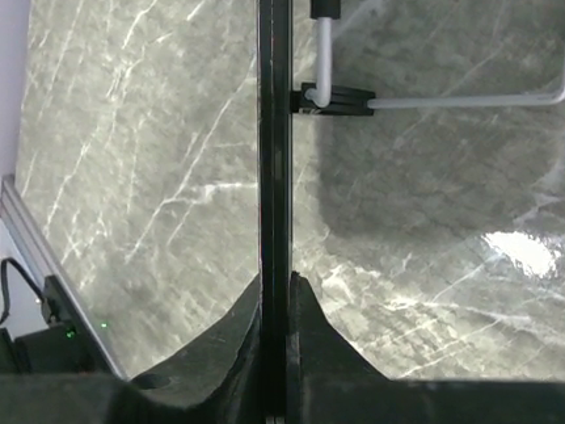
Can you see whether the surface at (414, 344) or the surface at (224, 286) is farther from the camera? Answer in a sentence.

That would be the surface at (224, 286).

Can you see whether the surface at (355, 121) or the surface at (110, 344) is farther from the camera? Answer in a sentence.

That would be the surface at (110, 344).

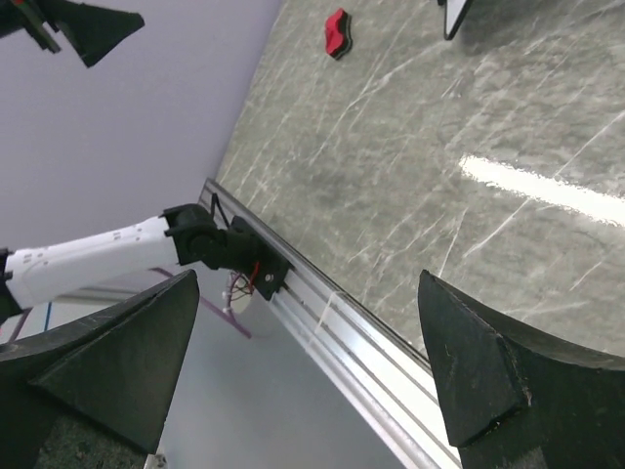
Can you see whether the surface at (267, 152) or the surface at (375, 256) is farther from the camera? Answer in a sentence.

That would be the surface at (267, 152).

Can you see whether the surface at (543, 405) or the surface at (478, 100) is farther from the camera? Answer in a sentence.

That would be the surface at (478, 100).

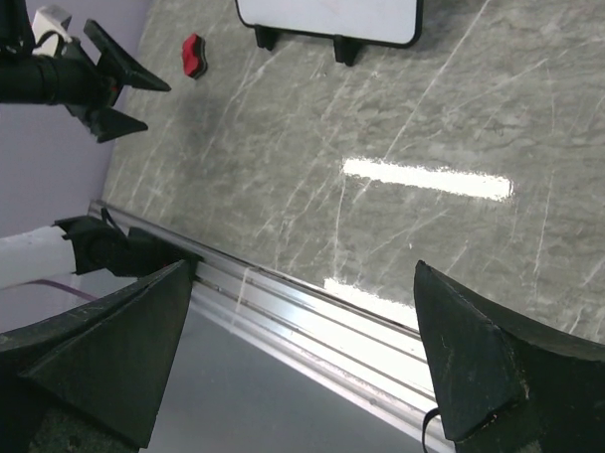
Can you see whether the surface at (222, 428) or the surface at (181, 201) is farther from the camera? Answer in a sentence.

That would be the surface at (181, 201).

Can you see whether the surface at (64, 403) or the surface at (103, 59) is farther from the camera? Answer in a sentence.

That would be the surface at (103, 59).

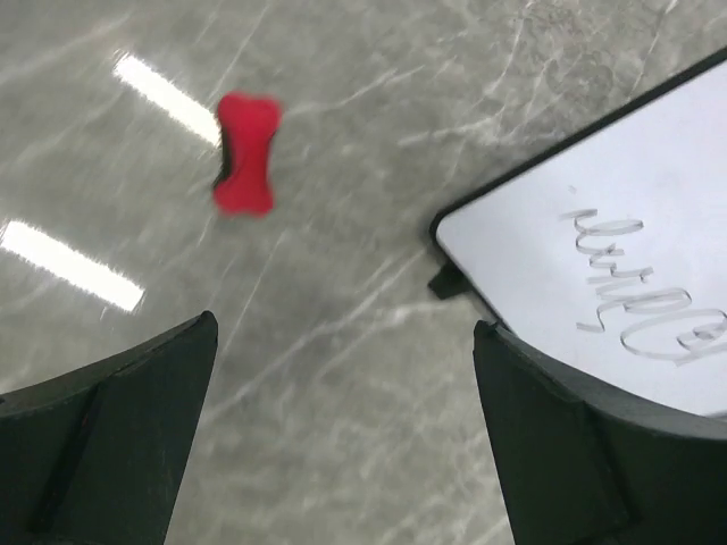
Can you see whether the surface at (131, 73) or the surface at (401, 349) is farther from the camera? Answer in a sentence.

That would be the surface at (401, 349).

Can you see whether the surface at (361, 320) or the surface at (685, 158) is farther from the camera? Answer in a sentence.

That would be the surface at (361, 320).

